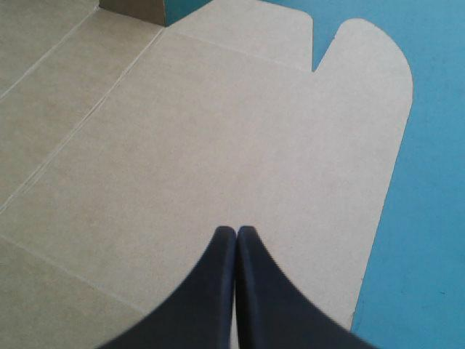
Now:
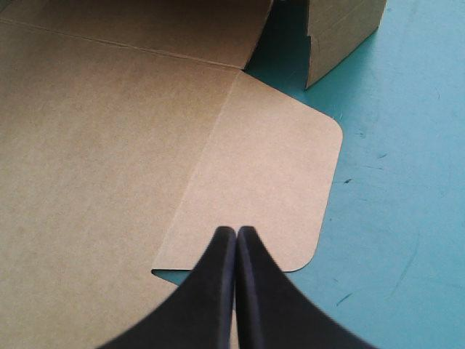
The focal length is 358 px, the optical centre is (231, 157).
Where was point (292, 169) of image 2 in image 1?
hidden
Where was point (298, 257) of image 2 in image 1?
hidden
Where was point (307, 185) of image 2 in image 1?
hidden
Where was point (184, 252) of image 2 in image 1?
hidden
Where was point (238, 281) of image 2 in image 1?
on the gripper
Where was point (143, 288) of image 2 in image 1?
out of view
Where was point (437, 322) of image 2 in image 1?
out of view
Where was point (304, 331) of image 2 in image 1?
on the gripper
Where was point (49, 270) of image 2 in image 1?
out of view
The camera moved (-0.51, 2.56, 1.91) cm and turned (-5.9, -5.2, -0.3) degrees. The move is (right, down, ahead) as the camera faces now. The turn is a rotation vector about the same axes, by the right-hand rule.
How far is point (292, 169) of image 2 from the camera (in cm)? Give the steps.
Same point in image 1: hidden, so can't triangulate
Estimated depth: about 26.4 cm
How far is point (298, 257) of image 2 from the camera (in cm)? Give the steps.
Same point in image 1: hidden, so can't triangulate
Estimated depth: about 23.4 cm
